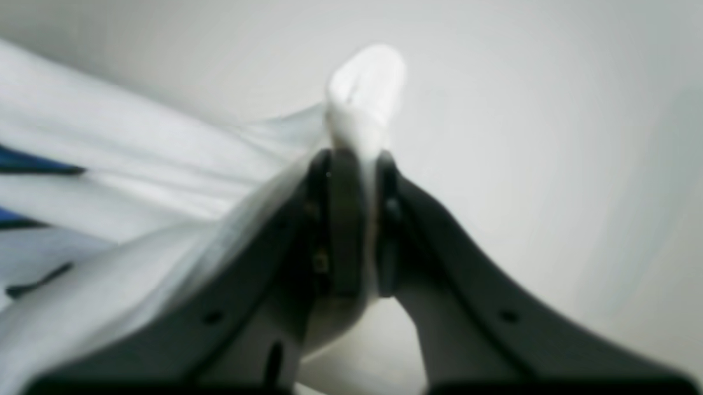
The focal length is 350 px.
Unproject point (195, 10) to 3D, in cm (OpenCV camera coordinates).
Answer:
(-21.2, -25.6, 47.8)

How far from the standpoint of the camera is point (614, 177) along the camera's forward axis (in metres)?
0.510

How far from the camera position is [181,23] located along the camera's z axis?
482 mm

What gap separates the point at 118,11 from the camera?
0.482m

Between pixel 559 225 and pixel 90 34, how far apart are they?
738 millimetres

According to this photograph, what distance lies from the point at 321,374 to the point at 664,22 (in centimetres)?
76.4

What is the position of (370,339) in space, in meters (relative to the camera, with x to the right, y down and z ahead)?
(0.035, 0.251, 0.620)

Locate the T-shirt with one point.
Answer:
(366, 84)

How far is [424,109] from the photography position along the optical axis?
1.644 feet

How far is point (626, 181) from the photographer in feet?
1.678

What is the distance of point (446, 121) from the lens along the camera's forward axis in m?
0.504

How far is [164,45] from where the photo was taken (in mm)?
487

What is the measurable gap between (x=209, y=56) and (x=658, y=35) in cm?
63.2

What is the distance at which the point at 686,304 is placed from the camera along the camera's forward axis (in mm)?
555

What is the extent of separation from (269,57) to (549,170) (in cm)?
44.1
